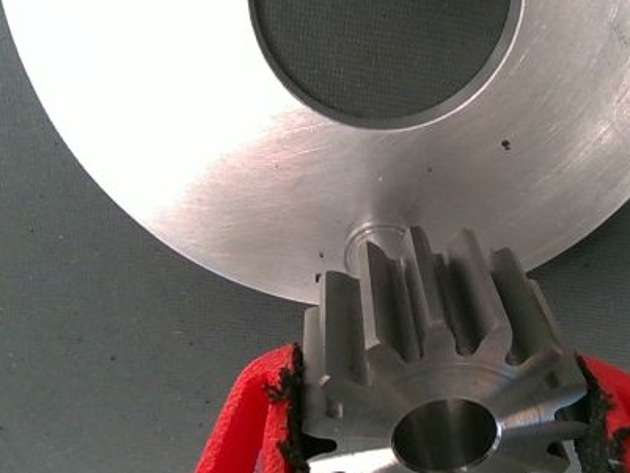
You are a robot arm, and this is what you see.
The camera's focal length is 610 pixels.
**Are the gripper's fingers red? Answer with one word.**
Yes

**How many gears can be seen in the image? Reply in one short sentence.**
There is one gear.

**please estimate depth for the disc seen at <228, 159>**
12.5 cm

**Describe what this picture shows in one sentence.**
A red gripper holds a metal gear with a hole through its center above a large, shiny metal ring lying on a dark gray surface.

